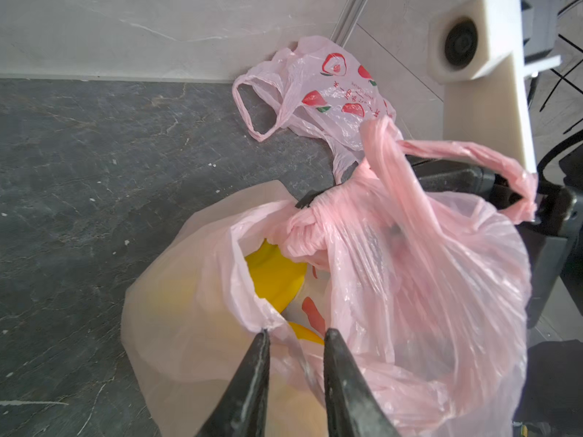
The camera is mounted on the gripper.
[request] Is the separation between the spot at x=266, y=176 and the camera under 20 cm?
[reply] no
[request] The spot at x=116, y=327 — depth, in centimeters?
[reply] 25.0 cm
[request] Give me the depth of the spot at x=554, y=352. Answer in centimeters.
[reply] 31.8 cm
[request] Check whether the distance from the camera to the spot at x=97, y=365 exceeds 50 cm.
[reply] no
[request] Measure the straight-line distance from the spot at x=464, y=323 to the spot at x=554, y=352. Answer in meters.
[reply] 0.390 m
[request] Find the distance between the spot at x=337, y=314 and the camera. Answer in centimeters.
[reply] 10.2 cm
